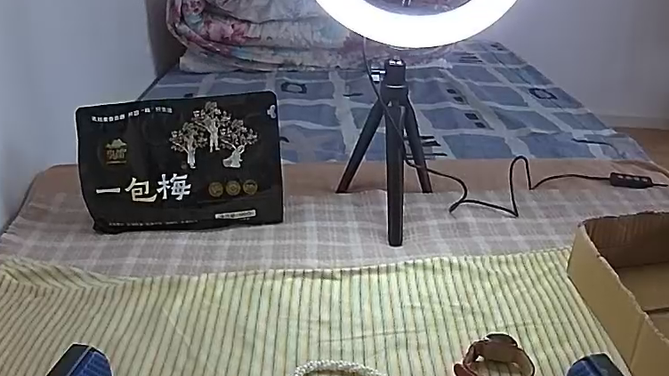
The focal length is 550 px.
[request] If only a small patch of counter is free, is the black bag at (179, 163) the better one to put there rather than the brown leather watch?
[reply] no
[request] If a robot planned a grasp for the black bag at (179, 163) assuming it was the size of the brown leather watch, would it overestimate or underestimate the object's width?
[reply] underestimate
